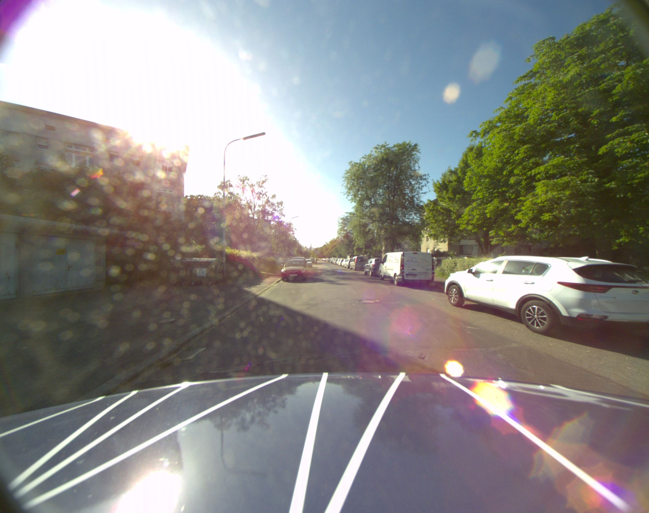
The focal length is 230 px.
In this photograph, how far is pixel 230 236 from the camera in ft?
154

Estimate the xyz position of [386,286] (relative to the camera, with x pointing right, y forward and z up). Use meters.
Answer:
(3.68, 13.72, -1.67)

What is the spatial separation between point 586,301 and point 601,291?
11.4 inches

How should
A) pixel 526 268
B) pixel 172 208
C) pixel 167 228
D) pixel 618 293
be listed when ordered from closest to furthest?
pixel 618 293 → pixel 526 268 → pixel 167 228 → pixel 172 208

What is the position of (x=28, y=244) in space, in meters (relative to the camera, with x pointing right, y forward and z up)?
(-10.83, 8.30, 0.53)

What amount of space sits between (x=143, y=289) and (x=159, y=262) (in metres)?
1.56

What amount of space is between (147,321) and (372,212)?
41.8m

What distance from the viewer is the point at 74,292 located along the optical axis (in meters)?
10.0

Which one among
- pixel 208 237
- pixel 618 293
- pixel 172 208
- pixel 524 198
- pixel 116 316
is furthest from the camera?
pixel 208 237

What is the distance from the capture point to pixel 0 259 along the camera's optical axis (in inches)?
302

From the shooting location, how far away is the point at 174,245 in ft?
55.2

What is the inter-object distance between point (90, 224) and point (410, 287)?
58.2 feet

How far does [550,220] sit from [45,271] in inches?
735

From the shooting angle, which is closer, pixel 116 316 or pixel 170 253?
pixel 116 316

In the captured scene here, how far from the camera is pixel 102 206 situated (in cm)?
1105

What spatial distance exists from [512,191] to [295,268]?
12333 millimetres

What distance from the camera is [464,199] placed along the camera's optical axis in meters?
18.3

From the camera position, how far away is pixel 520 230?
9260 mm

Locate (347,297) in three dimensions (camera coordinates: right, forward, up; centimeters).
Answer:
(90, 962, -163)

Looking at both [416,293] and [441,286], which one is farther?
[441,286]

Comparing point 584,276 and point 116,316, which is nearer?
point 584,276

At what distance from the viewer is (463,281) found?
707cm

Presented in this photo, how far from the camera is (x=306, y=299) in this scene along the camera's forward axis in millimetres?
9174
